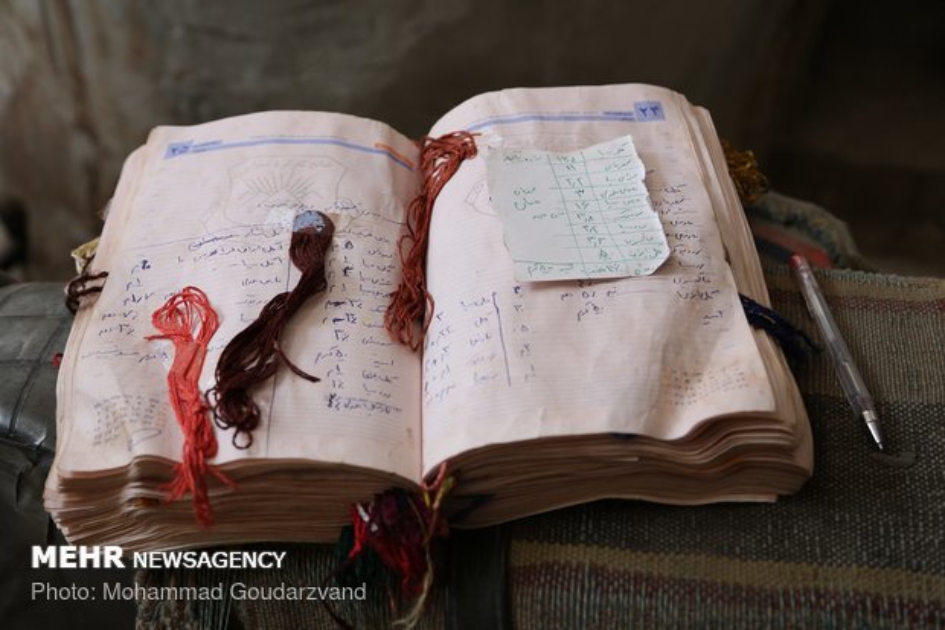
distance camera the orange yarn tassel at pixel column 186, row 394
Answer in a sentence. The orange yarn tassel at pixel column 186, row 394 sits about 69.6 cm away.
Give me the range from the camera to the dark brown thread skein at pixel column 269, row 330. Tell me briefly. Close to 71.3 cm.
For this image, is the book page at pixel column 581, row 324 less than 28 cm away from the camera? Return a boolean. false
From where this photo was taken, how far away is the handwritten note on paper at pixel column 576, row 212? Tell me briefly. Looks like 77.0 cm.
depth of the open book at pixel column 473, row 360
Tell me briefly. Estimated at 69.9 cm.
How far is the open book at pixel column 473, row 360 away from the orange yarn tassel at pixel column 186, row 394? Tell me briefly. Straight line: 14.4 cm.
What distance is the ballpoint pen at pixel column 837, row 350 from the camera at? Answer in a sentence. The ballpoint pen at pixel column 837, row 350 sits about 75.6 cm away.
